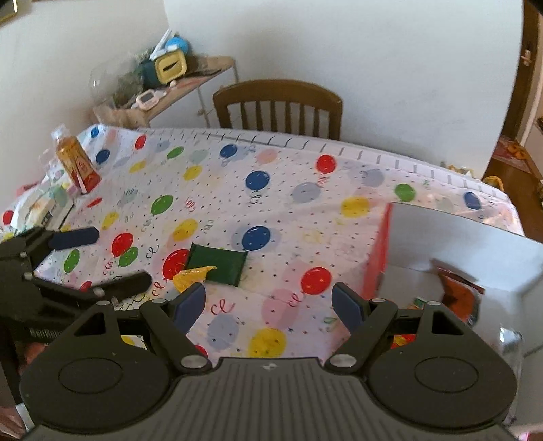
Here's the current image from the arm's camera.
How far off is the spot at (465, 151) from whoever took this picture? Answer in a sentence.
Relative to the camera, the spot at (465, 151) sits at a depth of 86.6 centimetres.
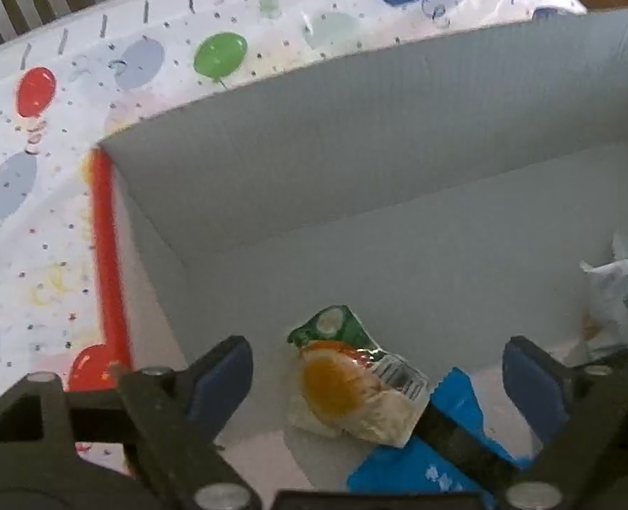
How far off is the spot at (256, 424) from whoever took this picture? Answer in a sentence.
Relative to the camera, the spot at (256, 424) sits at a depth of 23.2 centimetres.
